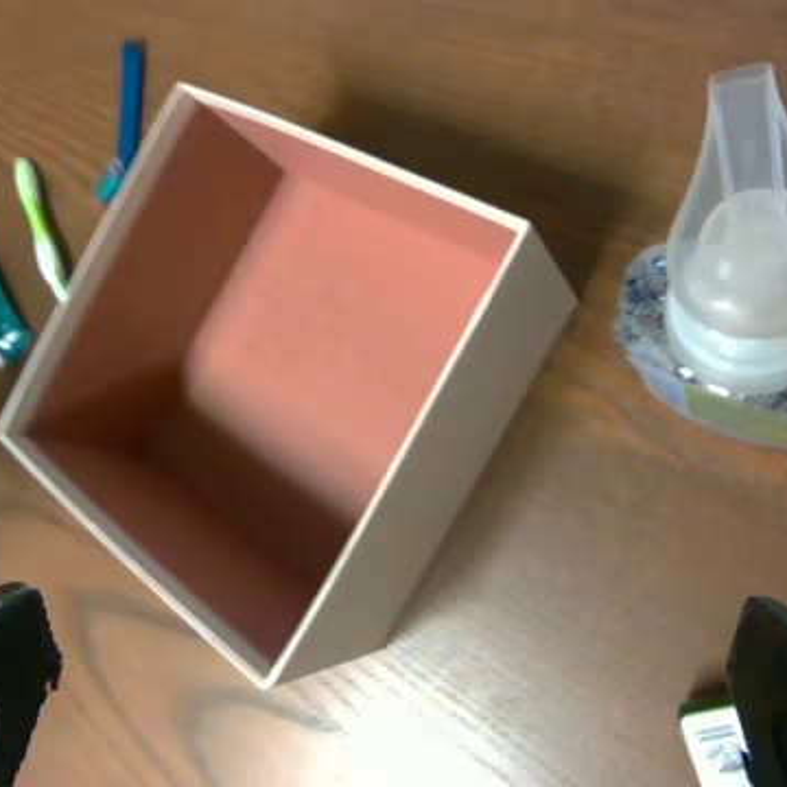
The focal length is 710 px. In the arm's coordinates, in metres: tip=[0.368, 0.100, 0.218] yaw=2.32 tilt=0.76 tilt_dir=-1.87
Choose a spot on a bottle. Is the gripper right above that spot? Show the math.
Bottle: pixel (768, 346)
Going straight down, the gripper lands at: (613, 578)
Offset right in the picture ≈ 0.057 m
Offset up in the picture ≈ 0.061 m
Picture right, in the arm's axes = (cos(yaw), sin(yaw)) = (cos(2.32), sin(2.32)) = (-0.681, 0.732)
Picture up, in the arm's axes = (-sin(yaw), cos(yaw)) = (-0.732, -0.681)
Move = offset right × picture right + offset up × picture up = 0.057 × (-0.681, 0.732) + 0.061 × (-0.732, -0.681) = (-0.083, 0.000) m
Target = tip + move = (0.368, 0.100) + (-0.083, 0.000) = (0.285, 0.100) m
Length of the move = √((-0.083)² + 0.000²) = 0.083 m
Lined up (within 0.02 m)? 0.083 ≥ 0.02, so no
